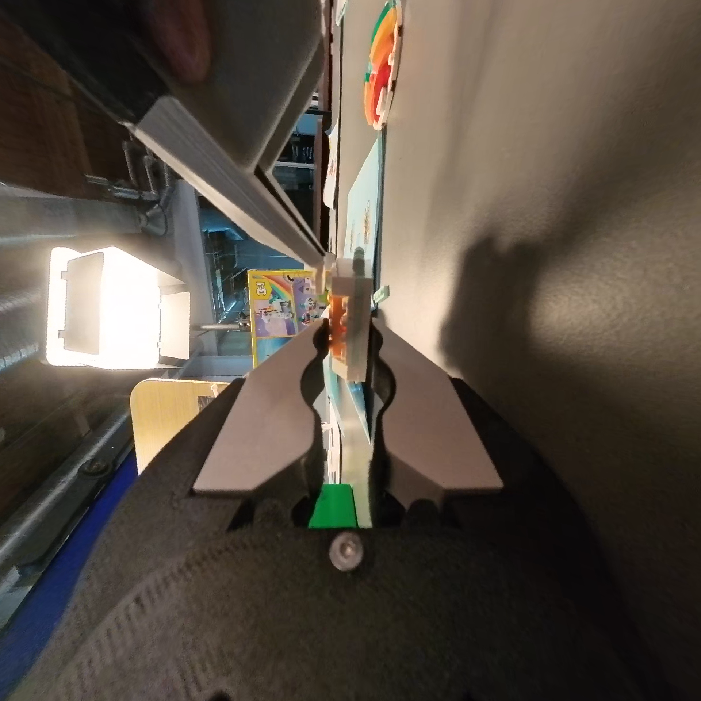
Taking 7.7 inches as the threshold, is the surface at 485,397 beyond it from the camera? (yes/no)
no
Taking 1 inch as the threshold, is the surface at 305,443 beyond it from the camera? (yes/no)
yes
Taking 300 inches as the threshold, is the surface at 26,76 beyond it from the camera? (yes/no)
no
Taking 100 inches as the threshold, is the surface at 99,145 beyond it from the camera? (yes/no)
yes
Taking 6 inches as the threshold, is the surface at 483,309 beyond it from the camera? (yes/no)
no
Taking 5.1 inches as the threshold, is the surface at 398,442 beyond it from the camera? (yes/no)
no
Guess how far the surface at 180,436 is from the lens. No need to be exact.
3 inches
